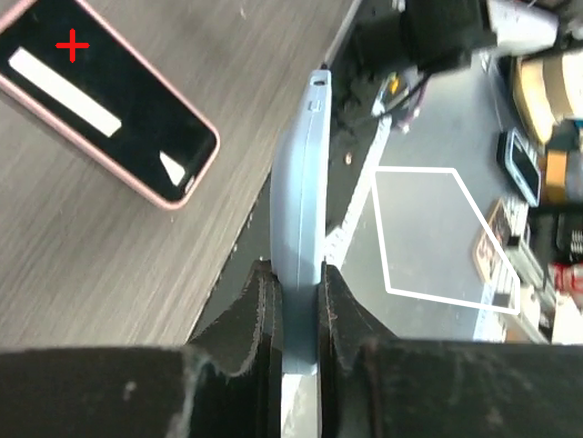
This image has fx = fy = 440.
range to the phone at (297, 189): 113 millimetres.
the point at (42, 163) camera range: 269 millimetres.
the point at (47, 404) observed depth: 32 millimetres.
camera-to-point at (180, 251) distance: 331 millimetres.
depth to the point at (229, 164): 365 millimetres.
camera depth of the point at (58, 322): 272 millimetres.
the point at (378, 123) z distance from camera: 509 millimetres.
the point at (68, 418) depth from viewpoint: 31 millimetres.
